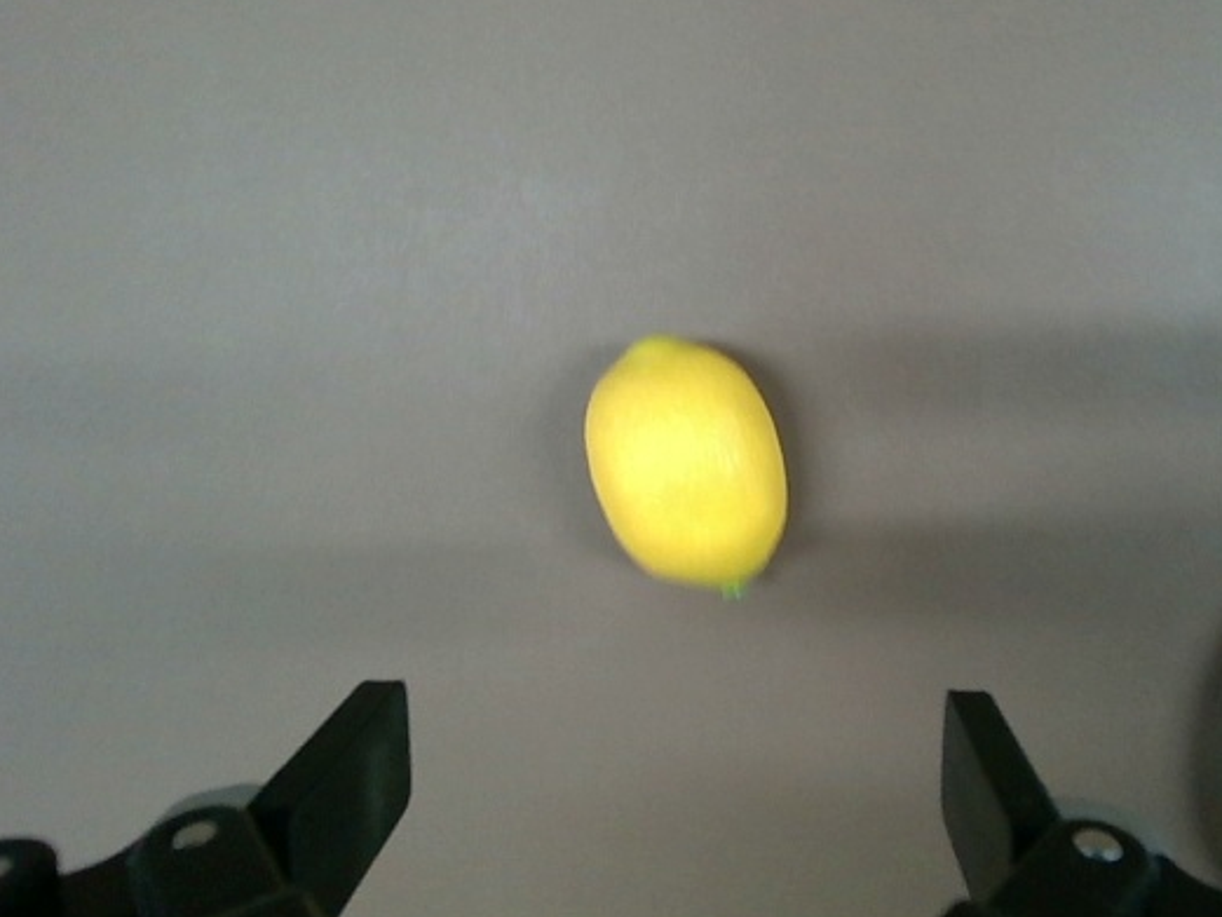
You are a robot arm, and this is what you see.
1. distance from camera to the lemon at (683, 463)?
Close to 28.2 centimeters.
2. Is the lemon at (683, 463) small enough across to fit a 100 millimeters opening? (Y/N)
Y
